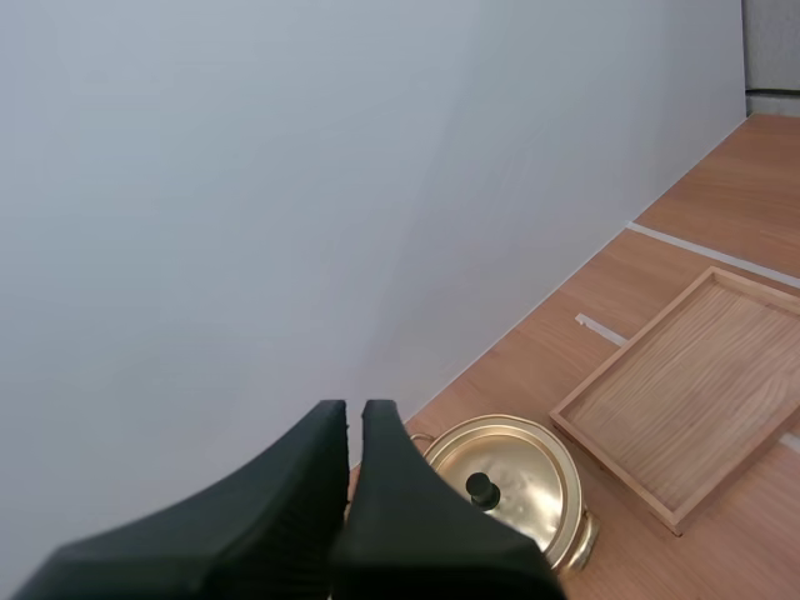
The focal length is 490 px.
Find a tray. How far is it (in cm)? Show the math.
Position in the image: (698, 394)
Endpoints: (644, 328), (763, 451)
Size in pixels = sqrt((763 - 644)**2 + (451 - 328)**2) = 171 px
Actual size ~ 16.4 cm
Distance from the camera = focal length * actual size / size in pixels = 490 * 16.4 / 171 = 47.0 cm
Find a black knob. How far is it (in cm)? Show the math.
Position in the image: (484, 494)
Endpoints: (468, 477), (494, 506)
Size in pixels = sqrt((494 - 468)**2 + (506 - 477)**2) = 39 px
Actual size ~ 3.4 cm
Distance from the camera = focal length * actual size / size in pixels = 490 * 3.4 / 39 = 42.7 cm
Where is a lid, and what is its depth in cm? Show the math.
Position in the image: (501, 461)
Endpoints: (458, 426), (580, 522)
Size in pixels = sqrt((580 - 458)**2 + (522 - 426)**2) = 155 px
Actual size ~ 15.1 cm
Distance from the camera = focal length * actual size / size in pixels = 490 * 15.1 / 155 = 47.7 cm
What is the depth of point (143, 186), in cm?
38.3
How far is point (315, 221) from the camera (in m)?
0.466
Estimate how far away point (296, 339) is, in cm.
51.3
